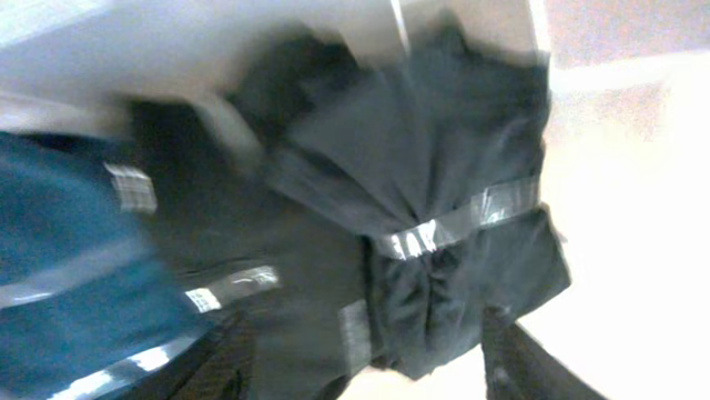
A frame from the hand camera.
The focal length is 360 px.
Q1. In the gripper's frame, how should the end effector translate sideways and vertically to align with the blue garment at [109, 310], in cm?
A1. Left by 12.4 centimetres, down by 5.6 centimetres

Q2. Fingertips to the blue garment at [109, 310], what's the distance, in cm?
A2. 15.2 centimetres

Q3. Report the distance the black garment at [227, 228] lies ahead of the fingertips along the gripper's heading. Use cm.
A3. 7.6 centimetres

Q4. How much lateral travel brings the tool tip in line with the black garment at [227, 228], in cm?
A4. Left by 5.9 centimetres

